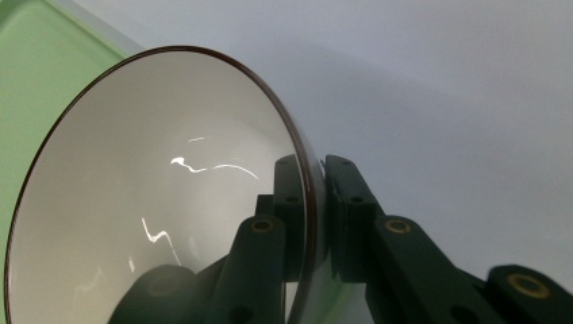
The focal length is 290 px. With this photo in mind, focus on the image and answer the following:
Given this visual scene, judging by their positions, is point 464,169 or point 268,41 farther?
point 268,41

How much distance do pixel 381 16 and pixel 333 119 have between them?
6.1 centimetres

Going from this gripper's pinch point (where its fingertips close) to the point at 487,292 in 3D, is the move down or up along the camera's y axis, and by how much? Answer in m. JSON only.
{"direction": "down", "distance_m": 0.019}

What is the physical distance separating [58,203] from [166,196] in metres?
0.04

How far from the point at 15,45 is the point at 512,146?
1.211 ft

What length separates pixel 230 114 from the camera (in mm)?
106

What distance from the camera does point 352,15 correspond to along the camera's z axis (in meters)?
0.16

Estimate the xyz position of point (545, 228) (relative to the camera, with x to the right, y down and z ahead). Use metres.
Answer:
(0.096, 0.025, 0.108)

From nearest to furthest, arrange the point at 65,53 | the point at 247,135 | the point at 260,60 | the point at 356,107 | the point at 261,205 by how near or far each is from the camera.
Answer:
1. the point at 261,205
2. the point at 247,135
3. the point at 356,107
4. the point at 260,60
5. the point at 65,53

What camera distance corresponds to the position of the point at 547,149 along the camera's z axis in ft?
0.38

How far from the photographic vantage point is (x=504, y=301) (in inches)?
2.03

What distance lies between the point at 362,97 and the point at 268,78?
5.4cm

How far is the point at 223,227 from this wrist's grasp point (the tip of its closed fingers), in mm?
45

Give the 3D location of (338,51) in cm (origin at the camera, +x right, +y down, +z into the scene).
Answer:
(2.8, -5.8, 15.5)

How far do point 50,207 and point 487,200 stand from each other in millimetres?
159

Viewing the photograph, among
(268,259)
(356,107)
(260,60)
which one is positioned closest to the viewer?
(268,259)

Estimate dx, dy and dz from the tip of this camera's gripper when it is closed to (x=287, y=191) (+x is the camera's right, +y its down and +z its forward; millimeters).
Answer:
(-9, 1, -33)

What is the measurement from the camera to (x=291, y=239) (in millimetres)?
73

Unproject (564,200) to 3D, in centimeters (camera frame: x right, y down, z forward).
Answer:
(10.3, 1.4, 10.8)

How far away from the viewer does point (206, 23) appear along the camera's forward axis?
0.19 metres

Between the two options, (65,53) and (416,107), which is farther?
(65,53)

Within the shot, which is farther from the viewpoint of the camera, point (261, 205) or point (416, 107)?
point (416, 107)

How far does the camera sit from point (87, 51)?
8.59 inches

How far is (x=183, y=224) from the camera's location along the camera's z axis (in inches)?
4.95

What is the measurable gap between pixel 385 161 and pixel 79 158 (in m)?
0.12

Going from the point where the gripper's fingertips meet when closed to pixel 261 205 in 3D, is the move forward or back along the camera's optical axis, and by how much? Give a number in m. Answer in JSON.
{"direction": "back", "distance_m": 0.032}

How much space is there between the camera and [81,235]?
0.323 ft
